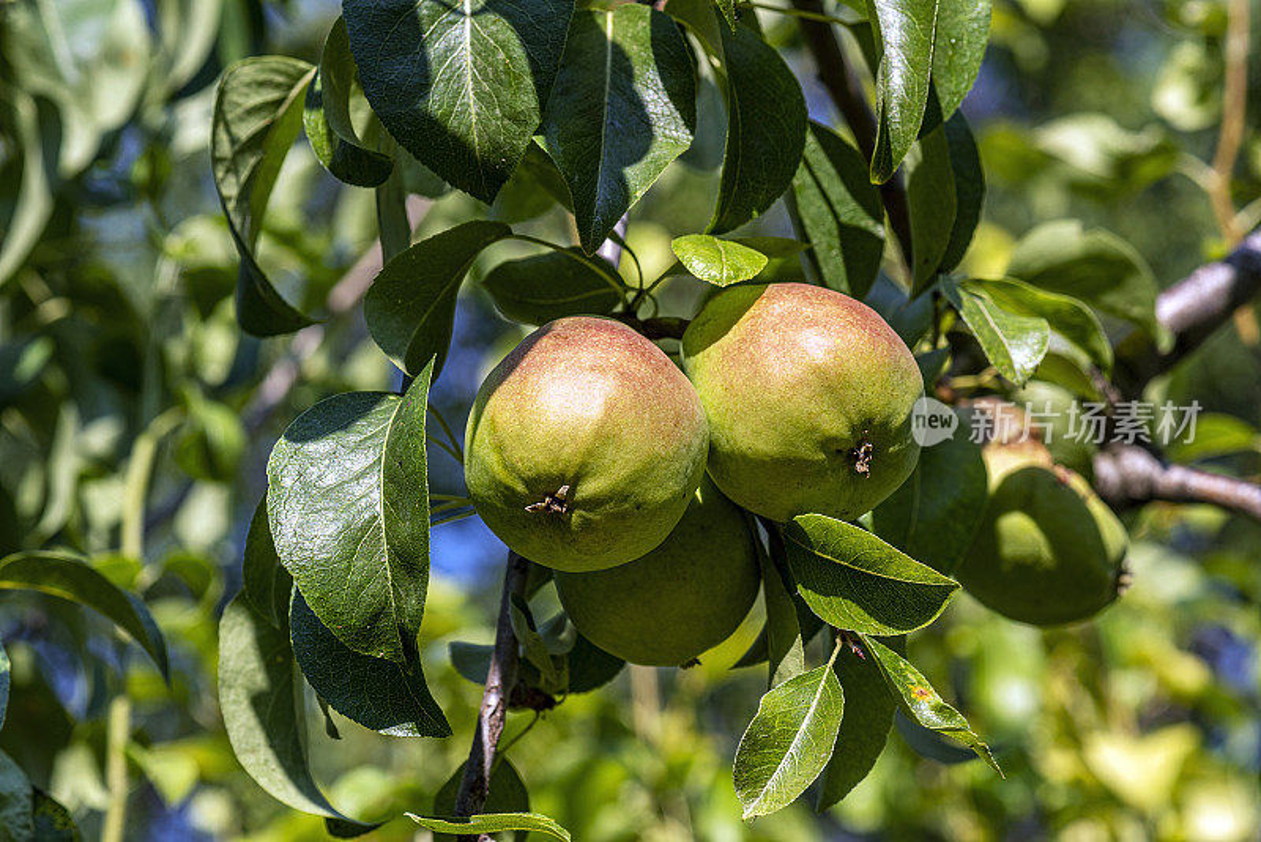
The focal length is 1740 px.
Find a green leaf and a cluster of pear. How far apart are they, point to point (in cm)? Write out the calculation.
Green leaf: pixel (358, 514), depth ≈ 46.4 cm
Cluster of pear: pixel (658, 437), depth ≈ 47.2 cm
Gap across the image ≈ 8.3 cm
Depth gap = 47.2 − 46.4 = 0.8 cm
Total distance = √(gap across the image² + depth gap²) = √(8.3² + 0.8²) = 8.3 cm
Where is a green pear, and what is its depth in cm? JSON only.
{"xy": [585, 447], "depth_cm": 46.7}
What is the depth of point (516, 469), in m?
0.470
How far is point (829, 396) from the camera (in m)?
0.487
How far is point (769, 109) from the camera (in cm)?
53.6
